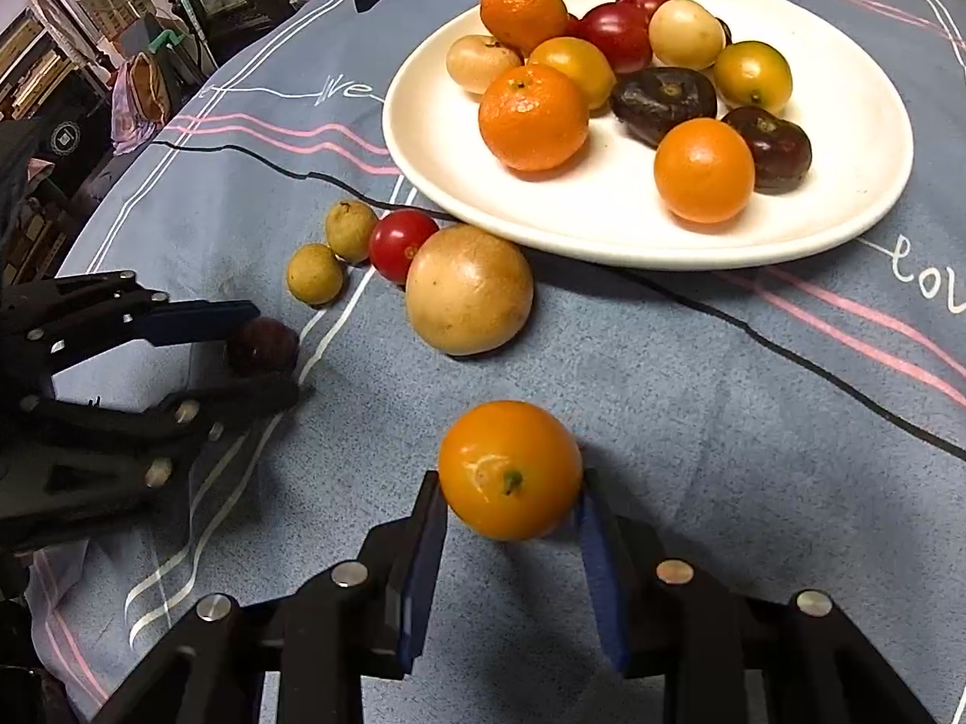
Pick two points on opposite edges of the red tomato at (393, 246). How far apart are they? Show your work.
Physical size ≈ 2.8 cm
Edges: (378, 271), (417, 210)
Apparent size = sqrt((417 - 378)^2 + (271 - 210)^2) = 72 px
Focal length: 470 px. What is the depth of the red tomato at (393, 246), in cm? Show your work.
Depth = focal length * physical size / apparent size = 470 * 2.8 / 72 = 18.3 cm
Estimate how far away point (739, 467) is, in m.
0.132
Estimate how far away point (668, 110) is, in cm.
16.7
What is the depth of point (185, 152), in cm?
30.9
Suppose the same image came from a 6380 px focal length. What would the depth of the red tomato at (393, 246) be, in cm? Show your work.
Depth = focal length * physical size / apparent size = 6380 * 2.8 / 72 = 248.1 cm
